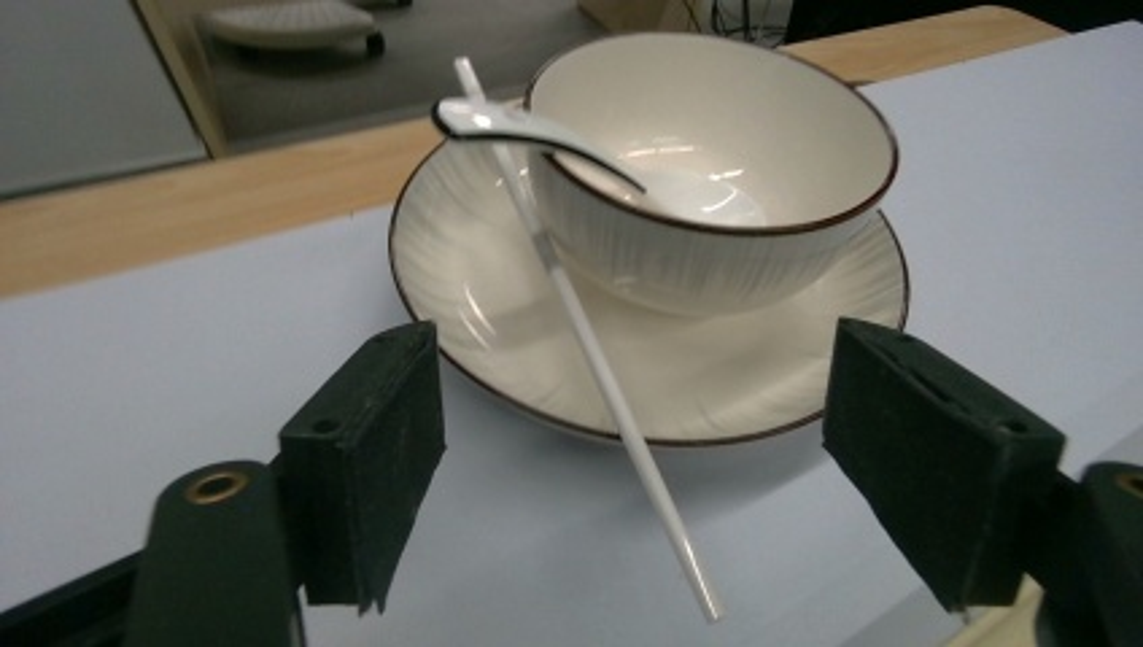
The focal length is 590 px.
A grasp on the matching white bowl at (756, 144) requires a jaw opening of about 10.4 cm.
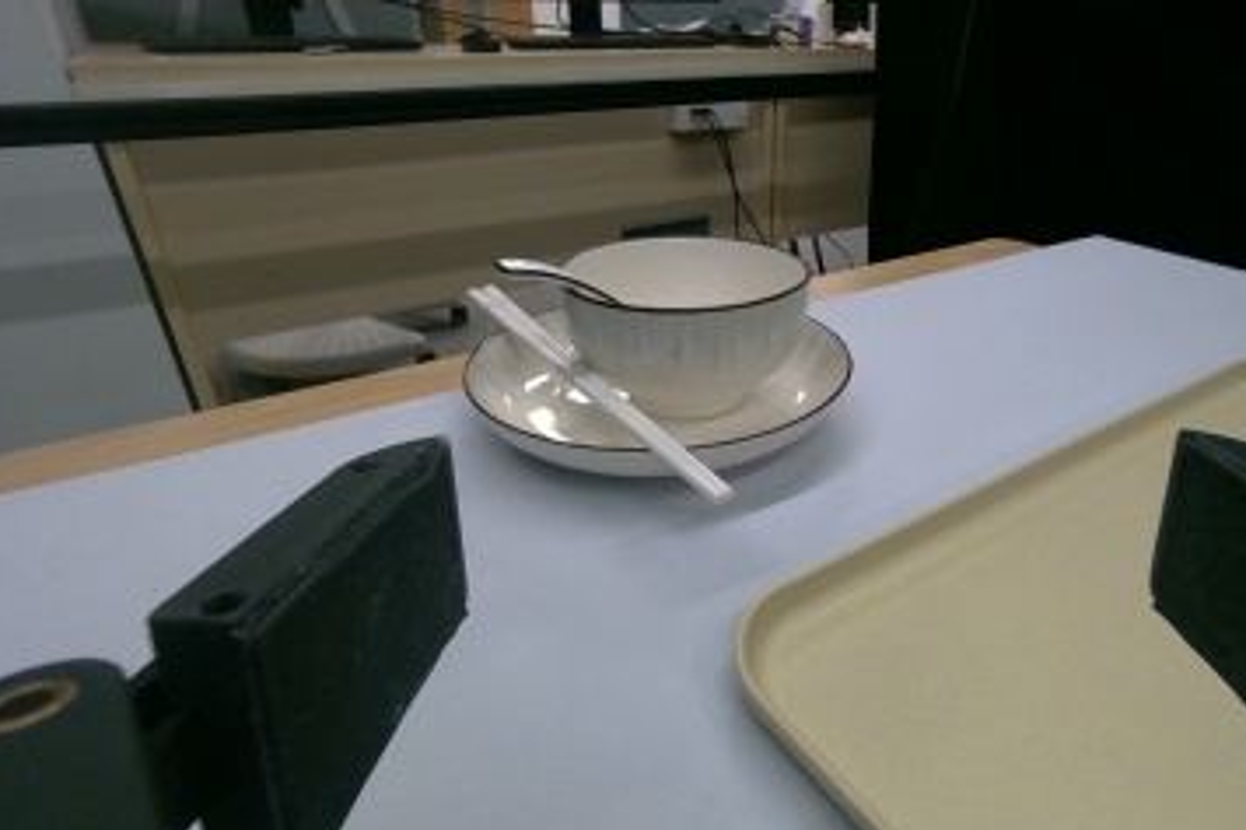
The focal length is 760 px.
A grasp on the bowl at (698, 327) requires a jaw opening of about 10.1 cm.
